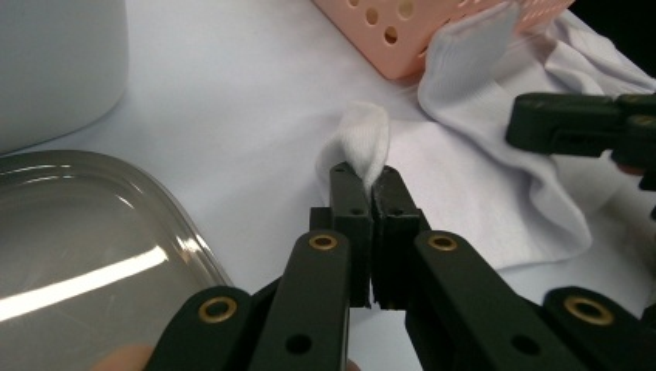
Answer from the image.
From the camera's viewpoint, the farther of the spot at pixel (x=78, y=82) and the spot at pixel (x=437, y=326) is the spot at pixel (x=78, y=82).
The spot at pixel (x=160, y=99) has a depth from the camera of 12.9 cm.
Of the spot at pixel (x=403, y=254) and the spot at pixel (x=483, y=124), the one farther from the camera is the spot at pixel (x=483, y=124).
